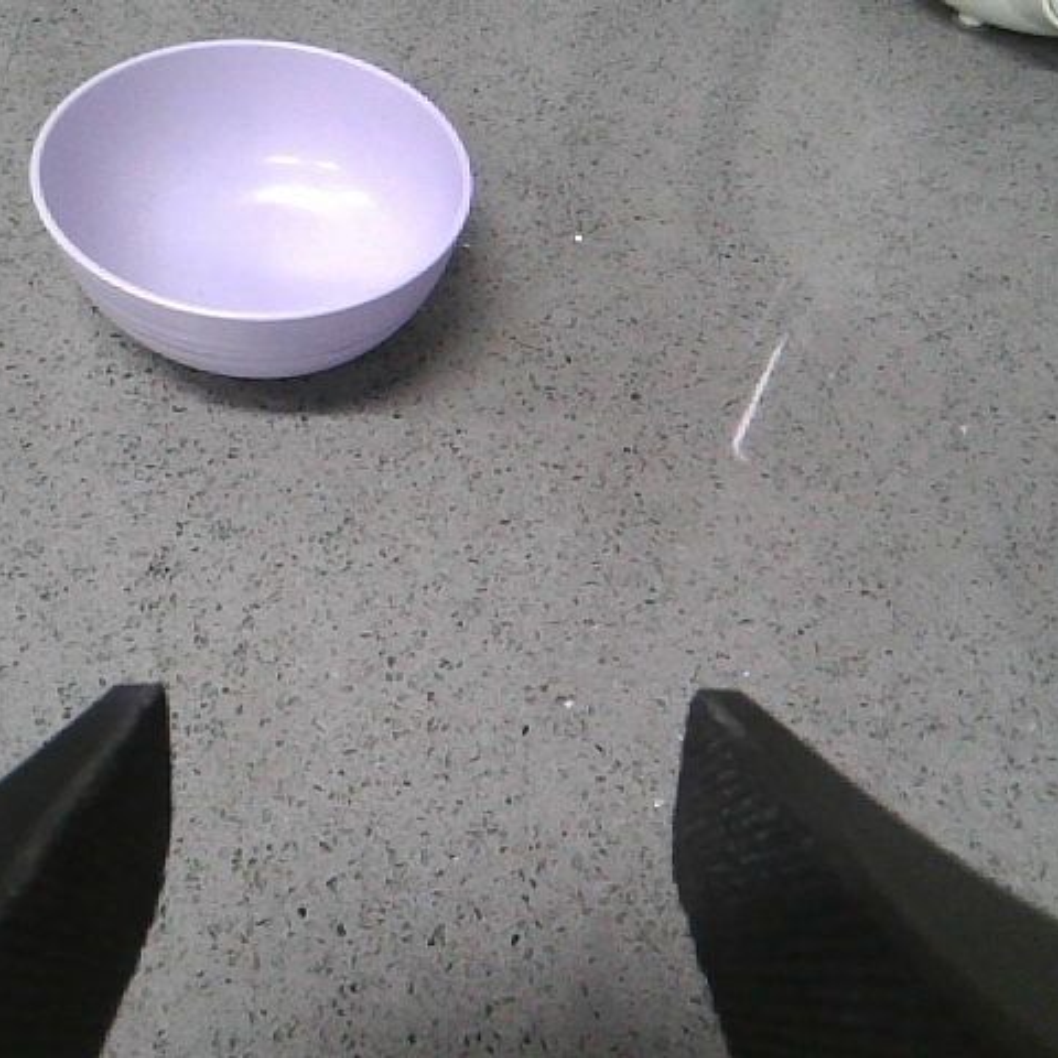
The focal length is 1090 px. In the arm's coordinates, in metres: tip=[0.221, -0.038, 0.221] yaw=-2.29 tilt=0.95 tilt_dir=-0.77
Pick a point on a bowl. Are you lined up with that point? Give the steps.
Bowl: at (250, 199)
Spot straight below the gripper: (368, 1000)
Gap right in the image ≈ -0.054 m
Gap up in the image ≈ 0.261 m
Image right, in the arm's axes = (cos(yaw), sin(yaw)) = (cos(-2.29), sin(-2.29)) = (-0.659, -0.752)
Image up, in the arm's axes = (-sin(yaw), cos(yaw)) = (0.752, -0.659)
Move = gap right * image right + gap up * image up = -0.054 * (-0.659, -0.752) + 0.261 * (0.752, -0.659) = (0.232, -0.131) m
Target = tip + move = (0.221, -0.038) + (0.232, -0.131) = (0.453, -0.169) m
Distance to move = sqrt(0.232^2 + (-0.131)^2) = 0.266 m
Lined up (within 0.02 m)? 0.266 >= 0.02, so no
